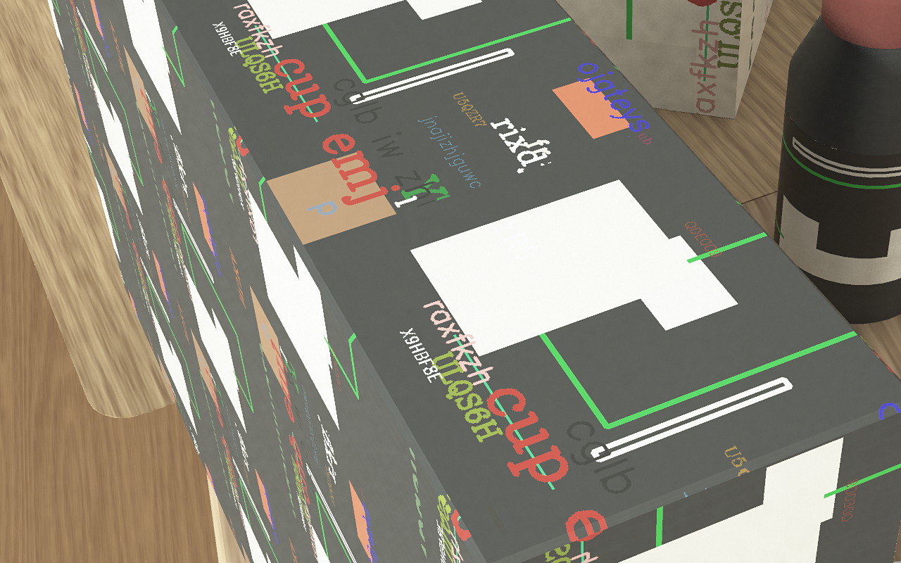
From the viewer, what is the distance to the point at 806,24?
0.576m

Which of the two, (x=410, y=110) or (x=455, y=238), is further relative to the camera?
(x=410, y=110)

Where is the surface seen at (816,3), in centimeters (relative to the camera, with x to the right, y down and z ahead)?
(12.7, -9.7, 58.5)

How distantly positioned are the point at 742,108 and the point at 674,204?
0.338 m

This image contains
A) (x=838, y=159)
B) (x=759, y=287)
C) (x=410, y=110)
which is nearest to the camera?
(x=759, y=287)

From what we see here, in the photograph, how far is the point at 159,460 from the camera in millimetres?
1622

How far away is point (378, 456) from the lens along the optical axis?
209 mm

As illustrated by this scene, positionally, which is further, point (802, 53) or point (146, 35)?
point (802, 53)

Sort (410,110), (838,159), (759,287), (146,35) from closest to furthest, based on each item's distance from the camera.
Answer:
(759,287)
(410,110)
(146,35)
(838,159)

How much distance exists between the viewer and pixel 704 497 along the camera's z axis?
183 millimetres

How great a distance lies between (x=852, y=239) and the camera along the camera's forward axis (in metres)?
0.449

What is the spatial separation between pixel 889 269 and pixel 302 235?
0.277 metres

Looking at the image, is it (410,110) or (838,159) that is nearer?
(410,110)

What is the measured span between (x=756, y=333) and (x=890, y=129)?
9.51 inches

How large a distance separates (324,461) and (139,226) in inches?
6.44

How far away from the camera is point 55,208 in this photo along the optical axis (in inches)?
20.82

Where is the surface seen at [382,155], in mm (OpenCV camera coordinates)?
(-9, -17, 227)

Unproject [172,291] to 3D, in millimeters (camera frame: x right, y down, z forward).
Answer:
(-62, 2, 376)

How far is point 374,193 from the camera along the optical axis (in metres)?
0.221

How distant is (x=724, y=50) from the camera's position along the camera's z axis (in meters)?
0.522

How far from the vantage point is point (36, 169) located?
544 mm

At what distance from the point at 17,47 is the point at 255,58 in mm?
376
